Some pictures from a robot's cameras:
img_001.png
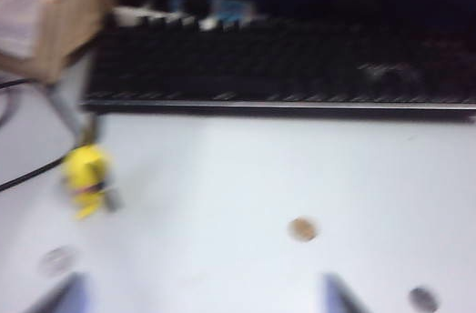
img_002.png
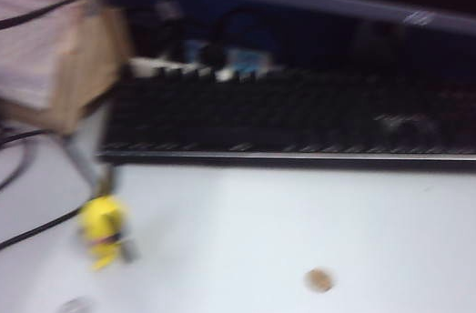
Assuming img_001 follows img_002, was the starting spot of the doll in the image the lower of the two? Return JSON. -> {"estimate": "yes"}
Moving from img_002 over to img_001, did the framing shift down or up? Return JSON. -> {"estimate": "down"}
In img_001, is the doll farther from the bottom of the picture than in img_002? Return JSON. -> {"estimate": "yes"}
